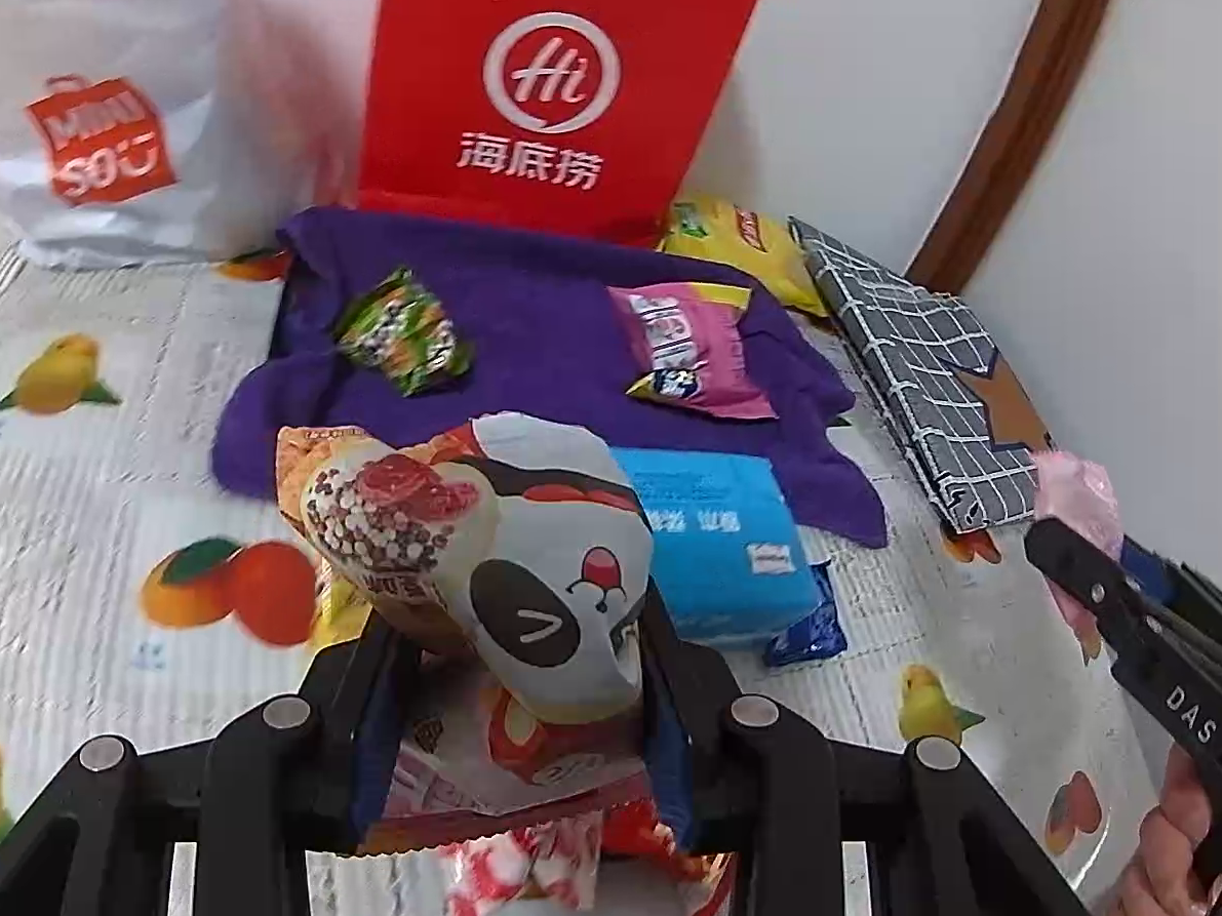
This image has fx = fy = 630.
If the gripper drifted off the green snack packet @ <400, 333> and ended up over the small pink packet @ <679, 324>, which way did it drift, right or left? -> right
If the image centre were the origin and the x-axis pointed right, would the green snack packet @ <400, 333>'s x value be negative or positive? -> negative
